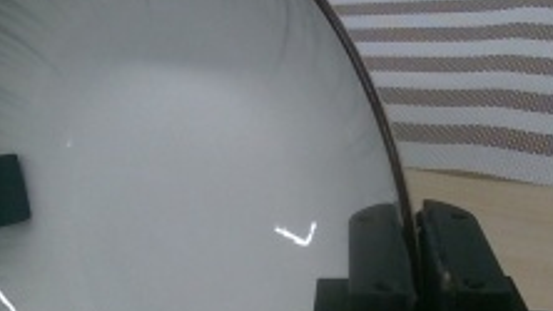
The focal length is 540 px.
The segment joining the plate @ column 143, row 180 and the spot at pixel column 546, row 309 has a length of 14.7 cm.
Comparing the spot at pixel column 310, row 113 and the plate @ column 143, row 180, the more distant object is the plate @ column 143, row 180.
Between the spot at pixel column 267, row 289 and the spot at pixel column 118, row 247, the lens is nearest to the spot at pixel column 267, row 289.
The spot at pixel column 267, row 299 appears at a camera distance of 15.9 cm.
